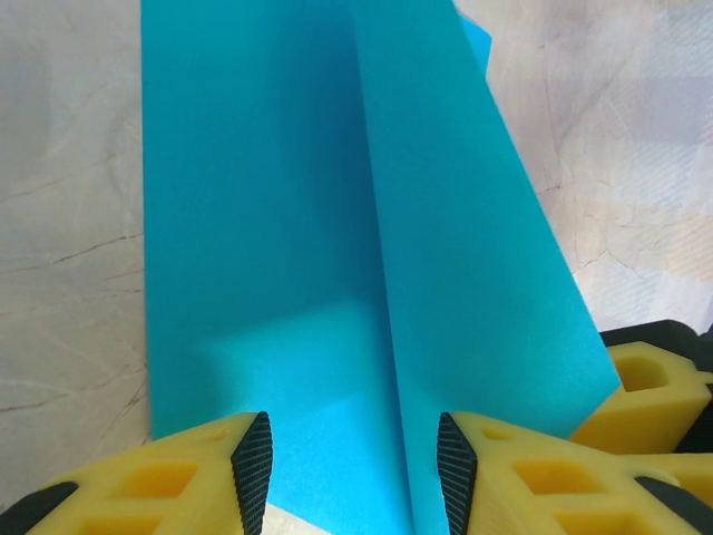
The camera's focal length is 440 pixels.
**Question:** Judging by depth only, is the point at <516, 133> nearer to the viewer than the point at <443, 419>?
1) Yes
2) No
**Answer:** 2) No

**Question:** Estimate depth: the point at <365, 312>.
1) 12.1 cm
2) 2.9 cm
3) 5.9 cm
**Answer:** 1) 12.1 cm

**Question:** For the point at <529, 117> and the point at <298, 117>, whose distance to the camera is larger?
1) the point at <298, 117>
2) the point at <529, 117>
**Answer:** 2) the point at <529, 117>

**Question:** So how far away from us is the point at <398, 460> in this picture?
1) 51.6 cm
2) 27.5 cm
3) 14.7 cm
**Answer:** 3) 14.7 cm

**Question:** Estimate the distance from the camera to the point at <105, 22>.
1) 6.7 cm
2) 2.9 cm
3) 4.4 cm
**Answer:** 1) 6.7 cm

